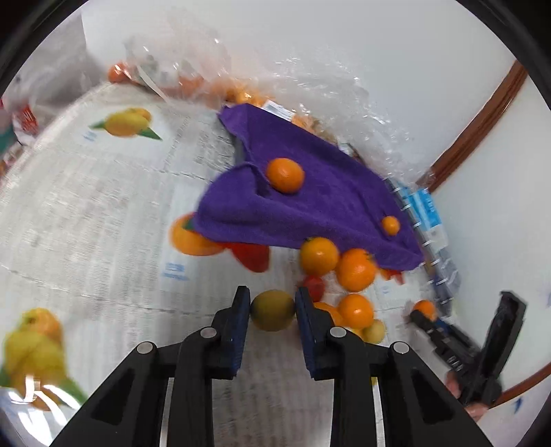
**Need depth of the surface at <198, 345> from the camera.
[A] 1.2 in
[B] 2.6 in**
B

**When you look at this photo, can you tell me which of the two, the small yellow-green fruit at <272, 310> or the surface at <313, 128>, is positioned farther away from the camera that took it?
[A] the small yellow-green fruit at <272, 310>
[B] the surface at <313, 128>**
B

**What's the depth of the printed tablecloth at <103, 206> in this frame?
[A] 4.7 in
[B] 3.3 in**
A

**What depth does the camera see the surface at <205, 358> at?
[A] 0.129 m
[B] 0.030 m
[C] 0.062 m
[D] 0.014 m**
C

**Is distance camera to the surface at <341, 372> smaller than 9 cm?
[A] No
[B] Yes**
B

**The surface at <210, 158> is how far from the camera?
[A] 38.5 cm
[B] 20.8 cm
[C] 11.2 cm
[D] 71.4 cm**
B

